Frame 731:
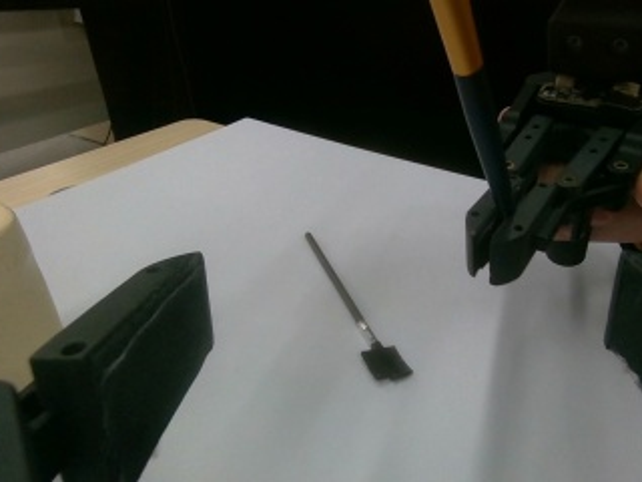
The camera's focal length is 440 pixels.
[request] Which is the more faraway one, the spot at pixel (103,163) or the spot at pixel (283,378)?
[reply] The spot at pixel (103,163)
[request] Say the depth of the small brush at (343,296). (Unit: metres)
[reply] 0.312 m
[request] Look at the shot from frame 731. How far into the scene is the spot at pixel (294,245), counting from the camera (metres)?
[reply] 0.366 m
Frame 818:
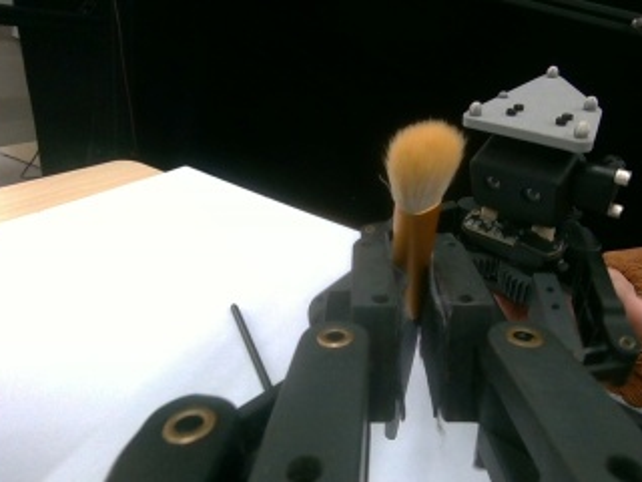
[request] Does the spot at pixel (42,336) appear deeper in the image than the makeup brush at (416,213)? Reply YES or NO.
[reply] YES
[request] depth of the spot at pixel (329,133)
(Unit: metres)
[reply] 1.129 m
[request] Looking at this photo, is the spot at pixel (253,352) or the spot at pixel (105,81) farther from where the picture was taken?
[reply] The spot at pixel (105,81)
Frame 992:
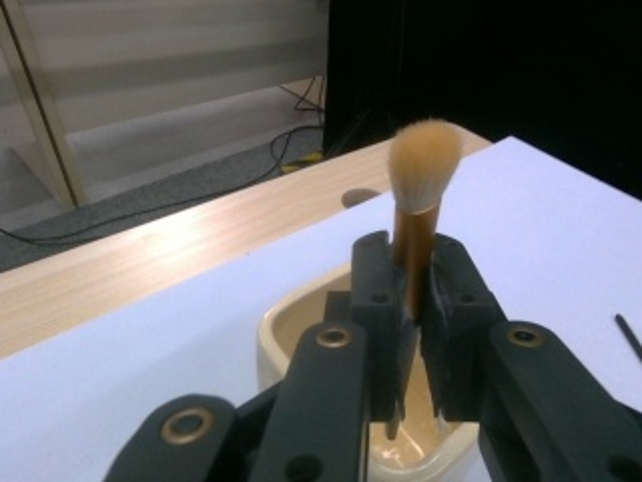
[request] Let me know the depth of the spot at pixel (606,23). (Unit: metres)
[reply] 0.884 m
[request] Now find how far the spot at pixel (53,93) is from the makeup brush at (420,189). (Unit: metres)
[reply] 1.359 m
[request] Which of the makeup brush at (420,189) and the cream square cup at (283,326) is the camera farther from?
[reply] The cream square cup
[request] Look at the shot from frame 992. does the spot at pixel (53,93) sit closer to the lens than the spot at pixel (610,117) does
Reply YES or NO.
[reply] NO
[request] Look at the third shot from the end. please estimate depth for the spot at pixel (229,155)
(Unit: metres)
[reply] 0.509 m
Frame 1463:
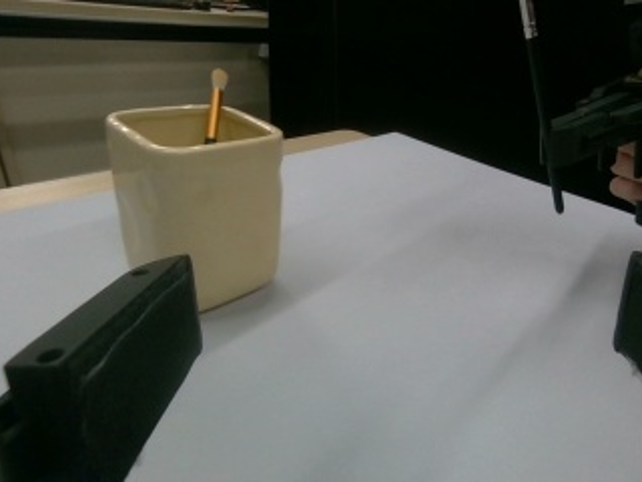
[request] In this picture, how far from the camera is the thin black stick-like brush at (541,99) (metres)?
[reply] 0.236 m
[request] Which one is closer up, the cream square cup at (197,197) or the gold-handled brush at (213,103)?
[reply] The cream square cup
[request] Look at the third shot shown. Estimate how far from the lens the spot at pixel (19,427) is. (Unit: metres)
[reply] 0.236 m
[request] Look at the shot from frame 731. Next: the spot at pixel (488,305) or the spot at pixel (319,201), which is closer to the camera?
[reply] The spot at pixel (488,305)
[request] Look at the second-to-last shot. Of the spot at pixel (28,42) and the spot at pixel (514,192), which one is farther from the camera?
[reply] The spot at pixel (28,42)
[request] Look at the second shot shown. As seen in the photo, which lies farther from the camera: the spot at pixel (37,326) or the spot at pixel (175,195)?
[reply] The spot at pixel (175,195)
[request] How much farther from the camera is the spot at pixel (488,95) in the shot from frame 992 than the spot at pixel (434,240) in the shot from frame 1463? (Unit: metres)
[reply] 0.777 m
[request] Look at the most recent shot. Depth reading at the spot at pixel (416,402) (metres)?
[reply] 0.234 m
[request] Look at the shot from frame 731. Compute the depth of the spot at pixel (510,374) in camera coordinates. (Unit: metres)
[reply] 0.261 m
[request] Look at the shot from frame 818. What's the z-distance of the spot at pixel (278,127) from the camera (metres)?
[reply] 1.190 m
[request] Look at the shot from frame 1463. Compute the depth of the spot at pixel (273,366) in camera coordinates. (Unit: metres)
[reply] 0.251 m
